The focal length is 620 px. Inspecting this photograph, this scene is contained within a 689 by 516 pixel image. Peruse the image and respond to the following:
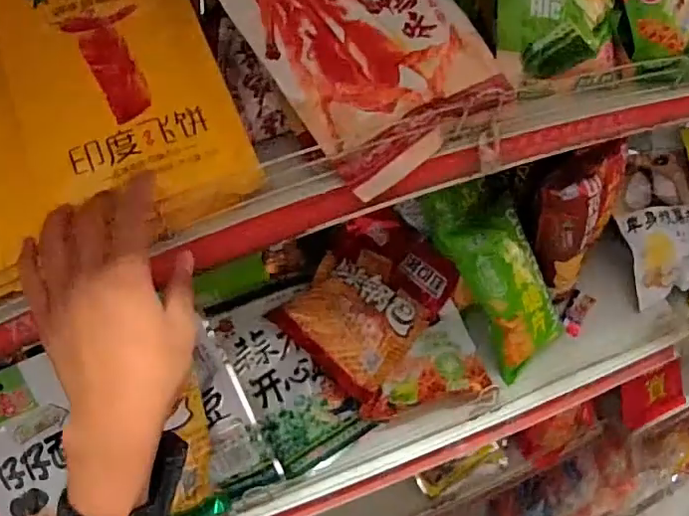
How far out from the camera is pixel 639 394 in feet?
2.94

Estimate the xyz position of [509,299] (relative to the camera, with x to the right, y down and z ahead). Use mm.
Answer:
(171, 39, 620)

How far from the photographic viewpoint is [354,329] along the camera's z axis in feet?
2.07

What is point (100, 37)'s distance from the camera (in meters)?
0.39

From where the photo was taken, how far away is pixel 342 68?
407 mm

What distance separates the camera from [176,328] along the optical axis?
1.036 feet

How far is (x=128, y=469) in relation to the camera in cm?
27.7

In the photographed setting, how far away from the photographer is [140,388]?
0.29m

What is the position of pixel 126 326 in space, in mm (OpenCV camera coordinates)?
(-110, 32, 295)

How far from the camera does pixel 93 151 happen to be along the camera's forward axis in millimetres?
371

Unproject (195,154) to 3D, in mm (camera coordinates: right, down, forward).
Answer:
(-95, -70, 388)

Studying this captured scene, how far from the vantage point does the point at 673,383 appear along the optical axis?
0.92 meters
